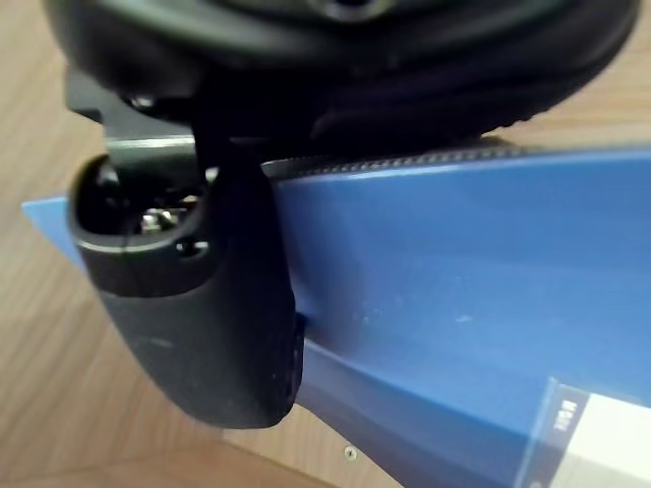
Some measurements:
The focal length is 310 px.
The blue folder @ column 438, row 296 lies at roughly 6.7 centimeters from the camera.
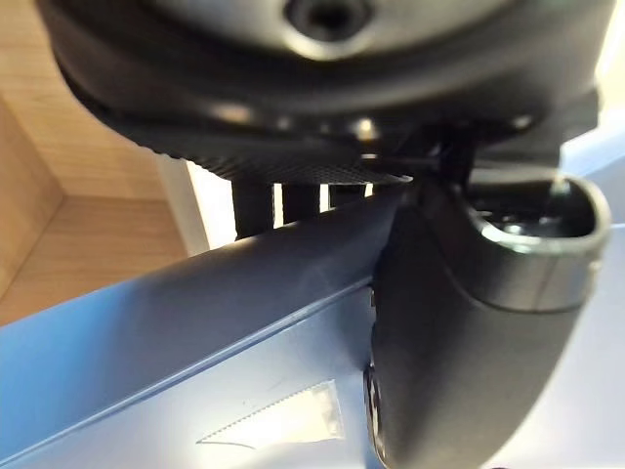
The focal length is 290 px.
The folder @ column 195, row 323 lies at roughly 7.3 centimeters from the camera.
